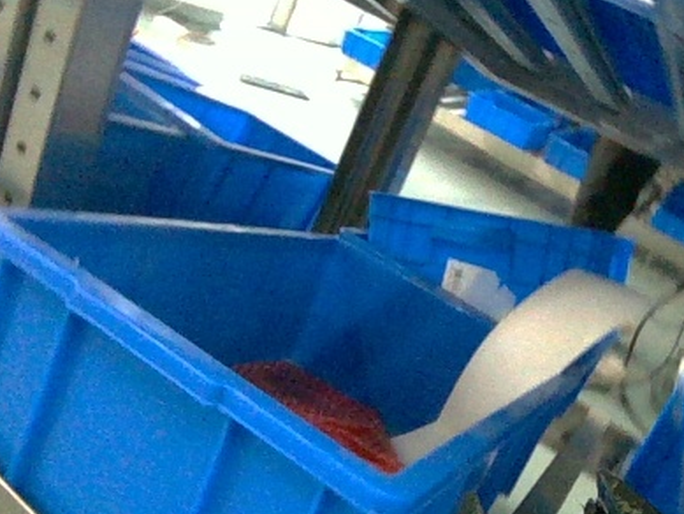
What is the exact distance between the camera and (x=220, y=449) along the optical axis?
379 mm

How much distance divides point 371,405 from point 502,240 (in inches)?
11.46

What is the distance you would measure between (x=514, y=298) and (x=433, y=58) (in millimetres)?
391

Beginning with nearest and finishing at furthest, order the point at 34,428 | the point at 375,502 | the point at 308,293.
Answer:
the point at 375,502 → the point at 34,428 → the point at 308,293

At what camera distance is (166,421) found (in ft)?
1.330

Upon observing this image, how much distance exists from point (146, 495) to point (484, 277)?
628 mm

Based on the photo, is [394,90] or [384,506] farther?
[394,90]

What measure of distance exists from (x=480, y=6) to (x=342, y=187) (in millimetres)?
436

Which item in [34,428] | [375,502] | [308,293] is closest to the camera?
[375,502]

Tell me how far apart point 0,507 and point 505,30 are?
0.695m

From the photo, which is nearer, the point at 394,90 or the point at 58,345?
the point at 58,345

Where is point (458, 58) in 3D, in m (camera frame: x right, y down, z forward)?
(0.180, -0.308, 1.085)

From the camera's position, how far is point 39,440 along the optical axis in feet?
1.540

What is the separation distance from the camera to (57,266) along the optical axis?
0.416 metres

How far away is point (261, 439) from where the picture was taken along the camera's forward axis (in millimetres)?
357

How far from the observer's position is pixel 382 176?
1.175 metres

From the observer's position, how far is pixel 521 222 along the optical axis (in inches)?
38.78

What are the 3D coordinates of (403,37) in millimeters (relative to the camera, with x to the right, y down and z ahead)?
(93, -329, 1059)

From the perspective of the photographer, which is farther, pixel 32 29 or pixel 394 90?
pixel 394 90

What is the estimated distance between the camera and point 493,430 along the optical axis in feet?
1.409

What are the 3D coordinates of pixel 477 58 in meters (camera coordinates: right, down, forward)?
(0.198, -0.290, 1.018)

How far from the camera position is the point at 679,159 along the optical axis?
91.1cm

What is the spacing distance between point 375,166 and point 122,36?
630 millimetres
